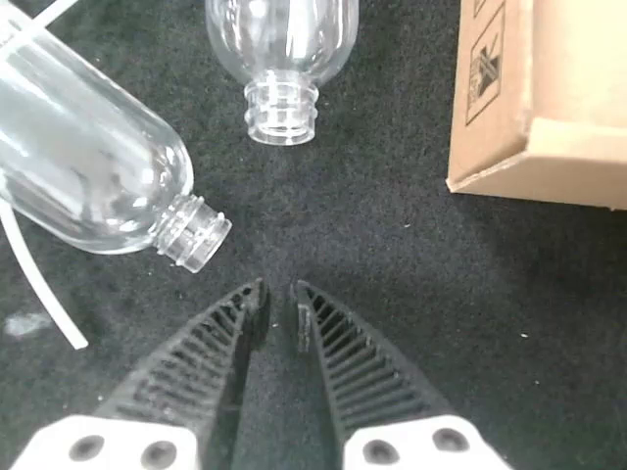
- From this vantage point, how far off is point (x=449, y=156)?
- 15.5 centimeters
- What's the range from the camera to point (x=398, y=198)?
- 15.5 centimeters
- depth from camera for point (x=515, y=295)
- 15.1 centimeters
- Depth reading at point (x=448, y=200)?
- 15.4 centimeters
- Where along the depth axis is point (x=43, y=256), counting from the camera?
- 15.5 centimeters
